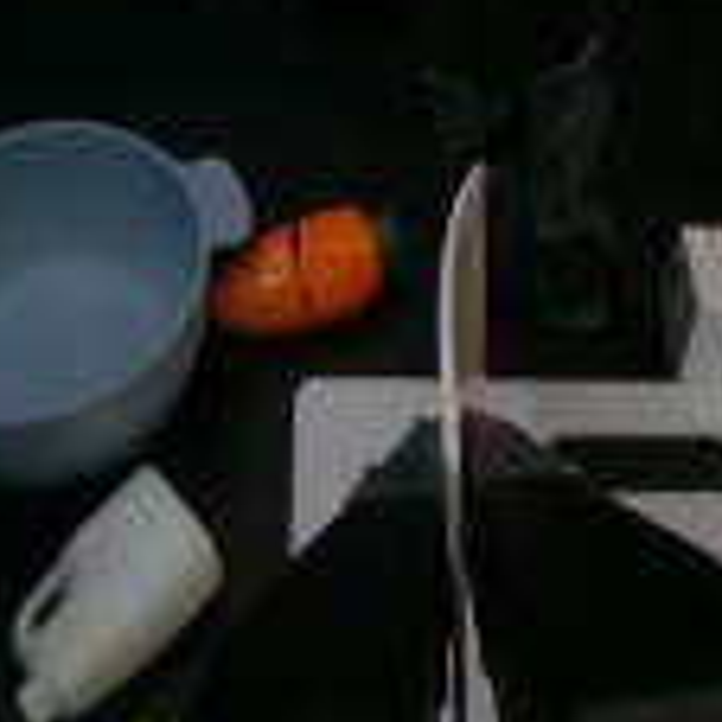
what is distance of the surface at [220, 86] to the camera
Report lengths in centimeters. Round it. Roughly 52 centimeters.
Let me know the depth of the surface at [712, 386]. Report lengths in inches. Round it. Roughly 17 inches.
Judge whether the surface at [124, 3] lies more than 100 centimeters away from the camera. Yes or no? No.
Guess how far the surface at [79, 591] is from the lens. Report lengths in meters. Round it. Roughly 0.34 meters.
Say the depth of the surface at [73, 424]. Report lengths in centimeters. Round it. Roughly 34 centimeters.
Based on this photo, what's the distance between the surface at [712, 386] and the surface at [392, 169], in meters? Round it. Roughly 0.17 meters.
